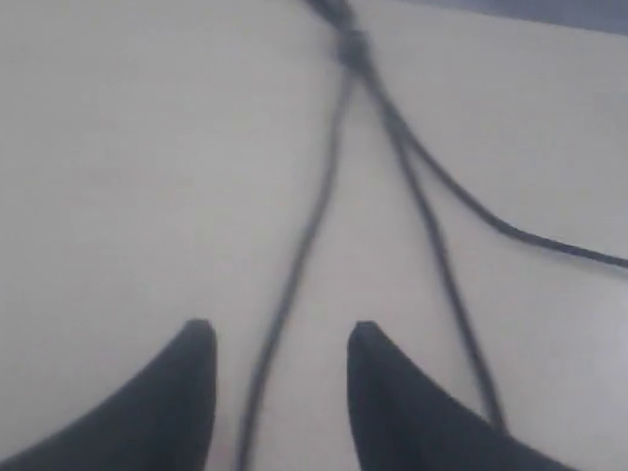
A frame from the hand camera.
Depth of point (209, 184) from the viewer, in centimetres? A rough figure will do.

Depth: 37 centimetres.

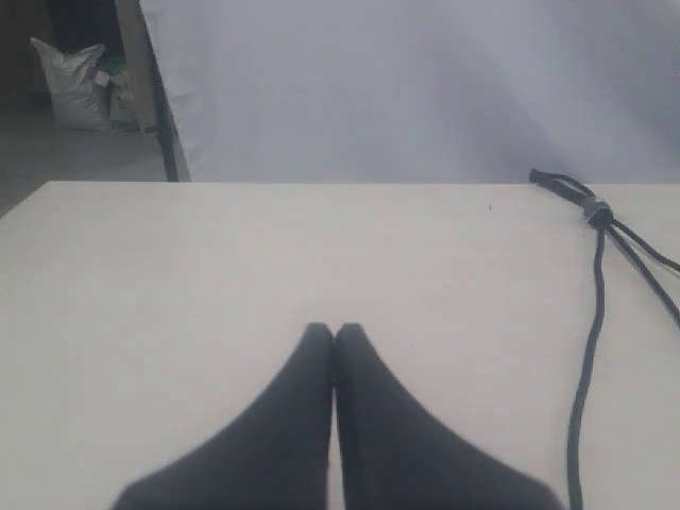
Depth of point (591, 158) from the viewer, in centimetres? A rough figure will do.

Depth: 95 centimetres.

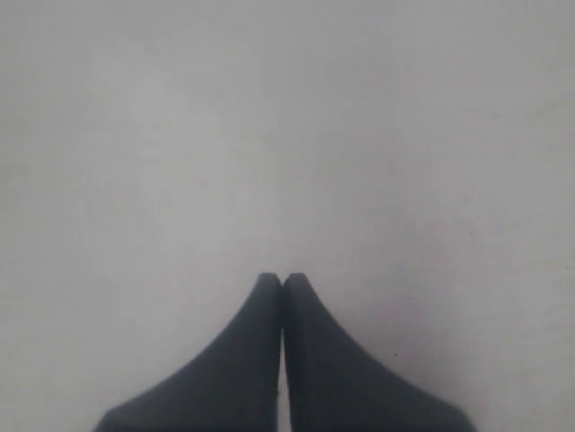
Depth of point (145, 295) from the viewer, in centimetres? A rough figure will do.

Depth: 27 centimetres.

